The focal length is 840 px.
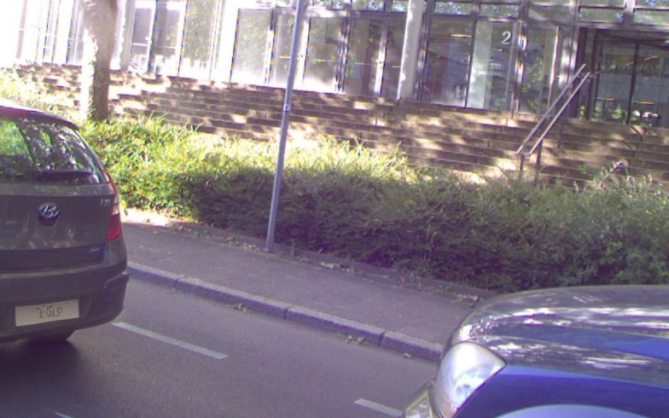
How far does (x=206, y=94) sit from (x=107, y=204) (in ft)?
50.4

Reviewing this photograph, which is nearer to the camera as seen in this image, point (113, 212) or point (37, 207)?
point (37, 207)

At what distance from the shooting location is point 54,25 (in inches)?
1218

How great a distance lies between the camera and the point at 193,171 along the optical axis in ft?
33.7

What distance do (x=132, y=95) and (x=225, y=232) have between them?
38.2 feet

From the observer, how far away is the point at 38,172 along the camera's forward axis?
14.5ft

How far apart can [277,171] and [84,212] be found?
487 cm

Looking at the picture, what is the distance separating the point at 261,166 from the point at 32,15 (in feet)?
75.1

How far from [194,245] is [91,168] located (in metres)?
4.48

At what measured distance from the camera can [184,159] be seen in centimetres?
1057

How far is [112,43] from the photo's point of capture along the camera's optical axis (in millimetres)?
11525

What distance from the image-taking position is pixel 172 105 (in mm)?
19452

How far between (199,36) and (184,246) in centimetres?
2814

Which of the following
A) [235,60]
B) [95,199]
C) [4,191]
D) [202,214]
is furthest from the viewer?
[235,60]

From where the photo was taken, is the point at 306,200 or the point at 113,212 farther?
the point at 306,200

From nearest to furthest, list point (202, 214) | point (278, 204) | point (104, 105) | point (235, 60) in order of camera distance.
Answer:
point (278, 204)
point (202, 214)
point (104, 105)
point (235, 60)

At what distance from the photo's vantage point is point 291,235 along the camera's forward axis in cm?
953

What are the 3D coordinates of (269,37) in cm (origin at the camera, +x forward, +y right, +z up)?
(2624, -209, 521)

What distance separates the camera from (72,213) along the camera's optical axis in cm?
449

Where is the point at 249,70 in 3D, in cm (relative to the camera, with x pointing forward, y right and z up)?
(2598, -268, 417)

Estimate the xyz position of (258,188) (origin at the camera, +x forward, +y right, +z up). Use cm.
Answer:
(1002, -92, 23)

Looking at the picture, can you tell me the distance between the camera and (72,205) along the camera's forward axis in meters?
4.48

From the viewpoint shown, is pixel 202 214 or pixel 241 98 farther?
pixel 241 98
